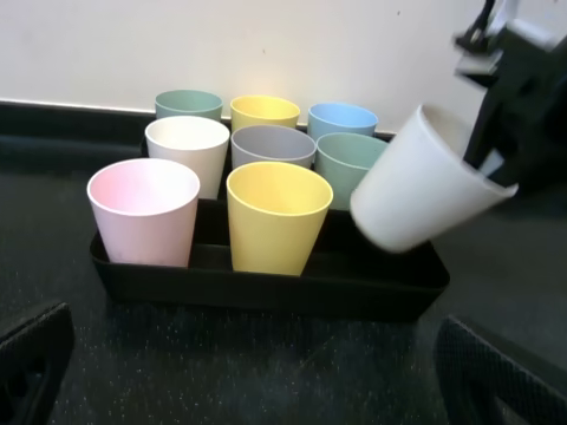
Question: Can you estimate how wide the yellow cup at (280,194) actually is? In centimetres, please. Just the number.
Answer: 6.6

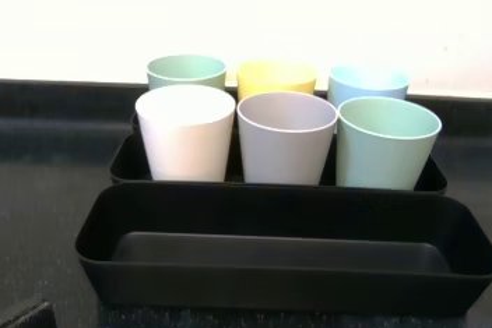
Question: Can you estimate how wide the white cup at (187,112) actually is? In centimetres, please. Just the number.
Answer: 6.7

